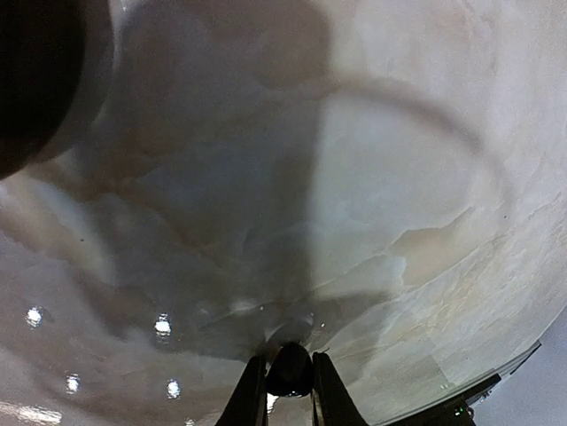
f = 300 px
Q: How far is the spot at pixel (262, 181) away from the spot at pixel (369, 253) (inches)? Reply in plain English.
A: The 3D distance between the spot at pixel (262, 181) and the spot at pixel (369, 253) comes to 1.5 in.
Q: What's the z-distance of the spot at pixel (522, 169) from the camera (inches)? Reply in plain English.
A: The distance from the camera to the spot at pixel (522, 169) is 3.2 in.
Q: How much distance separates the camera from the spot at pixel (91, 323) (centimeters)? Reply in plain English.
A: The estimated depth of the spot at pixel (91, 323) from the camera is 6.8 cm.
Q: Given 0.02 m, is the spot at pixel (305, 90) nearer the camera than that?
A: no
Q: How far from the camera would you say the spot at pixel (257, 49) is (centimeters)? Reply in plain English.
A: Seen from the camera, the spot at pixel (257, 49) lies at a depth of 4.7 cm.
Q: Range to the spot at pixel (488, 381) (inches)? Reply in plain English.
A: The spot at pixel (488, 381) appears at a camera distance of 10.9 in.
